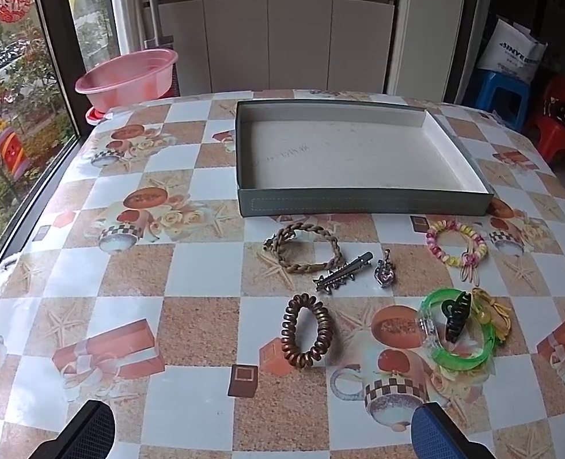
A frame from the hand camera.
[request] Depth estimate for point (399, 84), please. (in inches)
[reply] 61.8 in, roughly.
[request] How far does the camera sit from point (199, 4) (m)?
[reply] Roughly 1.387 m from the viewpoint.
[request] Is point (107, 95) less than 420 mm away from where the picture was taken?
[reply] No.
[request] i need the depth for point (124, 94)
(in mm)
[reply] I'd say 1069 mm.
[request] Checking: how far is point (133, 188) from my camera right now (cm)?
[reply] About 40.5 cm from the camera.
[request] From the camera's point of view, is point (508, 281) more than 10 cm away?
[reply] Yes.
